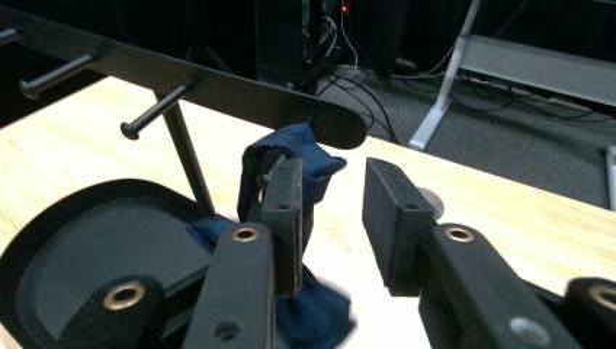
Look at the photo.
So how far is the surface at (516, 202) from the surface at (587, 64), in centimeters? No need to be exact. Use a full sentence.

The distance from the surface at (516, 202) to the surface at (587, 64) is 127 centimeters.

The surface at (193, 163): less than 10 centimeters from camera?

No

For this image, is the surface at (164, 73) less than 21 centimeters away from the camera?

Yes

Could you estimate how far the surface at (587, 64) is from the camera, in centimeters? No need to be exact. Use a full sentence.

The surface at (587, 64) appears at a camera distance of 118 centimeters.

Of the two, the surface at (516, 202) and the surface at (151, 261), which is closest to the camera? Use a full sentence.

The nearer to the camera, of the surface at (516, 202) and the surface at (151, 261), is the surface at (151, 261).

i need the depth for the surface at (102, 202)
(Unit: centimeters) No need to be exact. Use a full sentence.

By my estimate, the surface at (102, 202) is 33 centimeters from the camera.

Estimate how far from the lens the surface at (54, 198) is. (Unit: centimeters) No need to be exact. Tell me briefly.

The camera depth at the surface at (54, 198) is 35 centimeters.

